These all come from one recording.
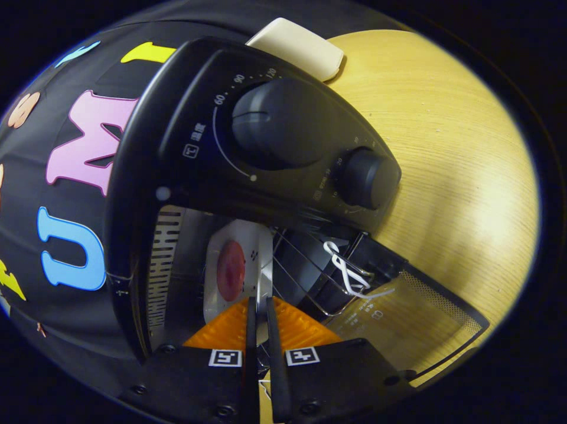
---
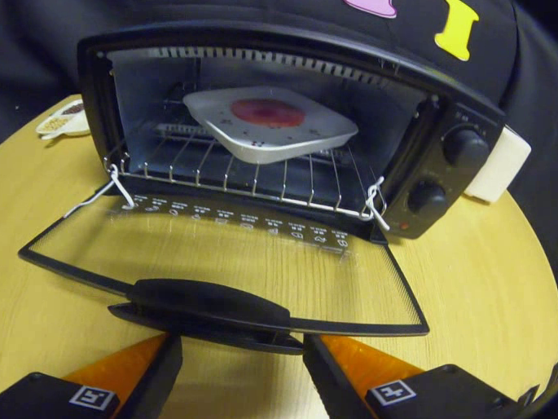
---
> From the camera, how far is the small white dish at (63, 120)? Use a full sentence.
The picture puts the small white dish at (63, 120) at a depth of 13.3 inches.
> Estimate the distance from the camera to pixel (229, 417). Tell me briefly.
In camera coordinates, pixel (229, 417) has a depth of 4.9 inches.
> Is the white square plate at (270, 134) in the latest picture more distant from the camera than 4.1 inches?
yes
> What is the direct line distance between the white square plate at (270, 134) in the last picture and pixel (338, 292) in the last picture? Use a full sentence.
The distance from the white square plate at (270, 134) in the last picture to pixel (338, 292) in the last picture is 6.6 inches.
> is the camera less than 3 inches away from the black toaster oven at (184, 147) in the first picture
yes
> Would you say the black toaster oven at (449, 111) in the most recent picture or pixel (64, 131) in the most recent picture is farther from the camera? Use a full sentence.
Of the black toaster oven at (449, 111) in the most recent picture and pixel (64, 131) in the most recent picture, the camera is farther from pixel (64, 131) in the most recent picture.
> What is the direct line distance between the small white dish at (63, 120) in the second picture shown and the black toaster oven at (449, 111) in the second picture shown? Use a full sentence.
A string stretched from the small white dish at (63, 120) in the second picture shown to the black toaster oven at (449, 111) in the second picture shown would measure 21.5 inches.
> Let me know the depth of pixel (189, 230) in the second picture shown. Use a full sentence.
Pixel (189, 230) in the second picture shown has a depth from the camera of 9.3 inches.
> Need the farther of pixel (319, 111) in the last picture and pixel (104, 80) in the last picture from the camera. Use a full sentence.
When pixel (319, 111) in the last picture and pixel (104, 80) in the last picture are compared by camera distance, the farther is pixel (319, 111) in the last picture.
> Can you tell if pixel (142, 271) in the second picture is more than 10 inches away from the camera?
no
